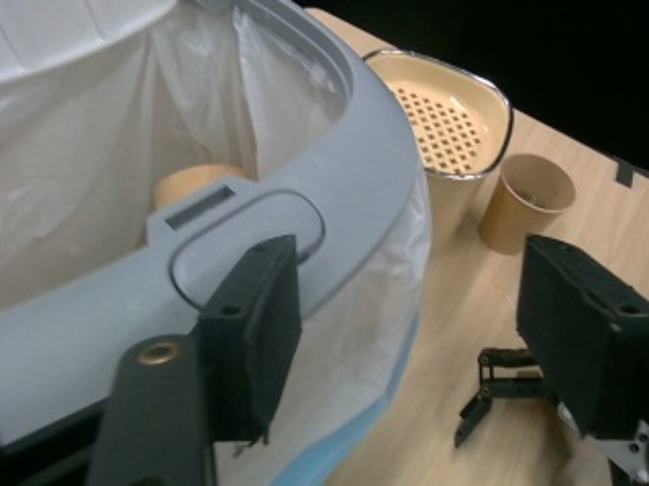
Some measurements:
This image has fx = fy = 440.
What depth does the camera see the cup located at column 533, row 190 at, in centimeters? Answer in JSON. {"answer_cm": 43.7}
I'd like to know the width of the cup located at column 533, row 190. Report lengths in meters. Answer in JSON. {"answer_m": 0.061}
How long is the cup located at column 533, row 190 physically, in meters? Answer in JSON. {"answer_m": 0.098}
